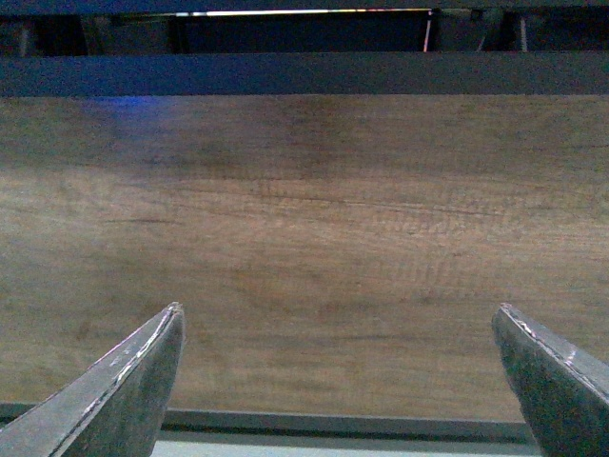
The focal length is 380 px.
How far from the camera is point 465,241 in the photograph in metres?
0.368

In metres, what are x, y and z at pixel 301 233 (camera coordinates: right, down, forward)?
(-0.003, 0.000, 0.375)

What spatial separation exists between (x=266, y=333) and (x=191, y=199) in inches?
7.14

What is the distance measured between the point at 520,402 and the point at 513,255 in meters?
0.322

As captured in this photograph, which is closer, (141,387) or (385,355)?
(141,387)

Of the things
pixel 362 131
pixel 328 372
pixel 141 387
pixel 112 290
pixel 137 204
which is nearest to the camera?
pixel 141 387

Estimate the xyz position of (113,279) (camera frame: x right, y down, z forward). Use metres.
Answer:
(-0.208, 0.050, 0.411)

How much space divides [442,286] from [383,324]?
0.256ft

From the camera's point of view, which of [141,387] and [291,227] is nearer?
[141,387]

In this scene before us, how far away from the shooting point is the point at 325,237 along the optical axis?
37.5cm

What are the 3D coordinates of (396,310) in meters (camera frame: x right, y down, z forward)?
(0.101, 0.085, 0.416)

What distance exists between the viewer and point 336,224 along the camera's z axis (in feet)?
1.206

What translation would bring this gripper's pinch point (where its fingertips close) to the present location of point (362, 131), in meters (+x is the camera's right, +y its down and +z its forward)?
(0.042, -0.109, 0.224)

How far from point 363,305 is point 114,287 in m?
0.275

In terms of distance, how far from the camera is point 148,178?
0.355 m

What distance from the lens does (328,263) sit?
390 millimetres

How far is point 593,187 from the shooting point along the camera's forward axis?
33.2 cm

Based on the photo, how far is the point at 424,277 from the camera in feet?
1.287

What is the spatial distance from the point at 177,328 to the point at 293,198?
0.267 m

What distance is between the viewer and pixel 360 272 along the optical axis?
39.4 cm

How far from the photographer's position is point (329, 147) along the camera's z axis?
0.332 meters

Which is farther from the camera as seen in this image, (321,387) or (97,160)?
(321,387)

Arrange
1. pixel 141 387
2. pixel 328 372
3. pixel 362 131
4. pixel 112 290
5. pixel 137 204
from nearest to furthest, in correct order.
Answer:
pixel 141 387 < pixel 362 131 < pixel 137 204 < pixel 112 290 < pixel 328 372

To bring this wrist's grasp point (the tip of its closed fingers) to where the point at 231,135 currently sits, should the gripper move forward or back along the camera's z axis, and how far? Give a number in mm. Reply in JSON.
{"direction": "forward", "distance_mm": 232}

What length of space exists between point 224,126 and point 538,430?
30.6 centimetres

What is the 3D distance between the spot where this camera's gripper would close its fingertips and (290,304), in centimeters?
32.4

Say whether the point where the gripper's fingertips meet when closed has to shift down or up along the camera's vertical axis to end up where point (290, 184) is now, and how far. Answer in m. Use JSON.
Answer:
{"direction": "up", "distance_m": 0.068}
